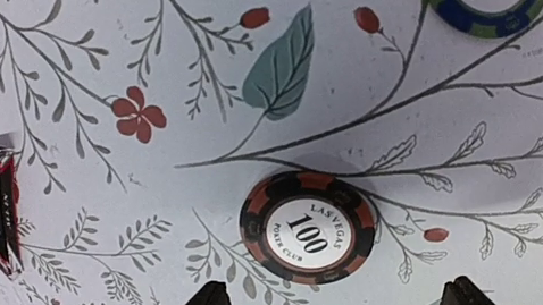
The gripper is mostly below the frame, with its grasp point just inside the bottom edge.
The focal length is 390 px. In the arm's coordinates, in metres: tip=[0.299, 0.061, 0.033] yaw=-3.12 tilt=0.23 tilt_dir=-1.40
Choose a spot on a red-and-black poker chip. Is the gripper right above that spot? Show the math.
Red-and-black poker chip: at (308, 223)
Spot straight below the gripper: (337, 257)
Gap right in the picture ≈ -0.009 m
Gap up in the picture ≈ 0.012 m
Picture right, in the arm's axes = (cos(yaw), sin(yaw)) = (cos(-3.12), sin(-3.12)) = (-1.000, -0.022)
Picture up, in the arm's axes = (-sin(yaw), cos(yaw)) = (0.022, -1.000)
Move = gap right × picture right + gap up × picture up = -0.009 × (-1.000, -0.022) + 0.012 × (0.022, -1.000) = (0.009, -0.012) m
New position = tip + move = (0.299, 0.061) + (0.009, -0.012) = (0.308, 0.049) m
Length of the move = √(0.009² + (-0.012)²) = 0.015 m
Lined up (within 0.02 m)? 0.015 < 0.02, so yes
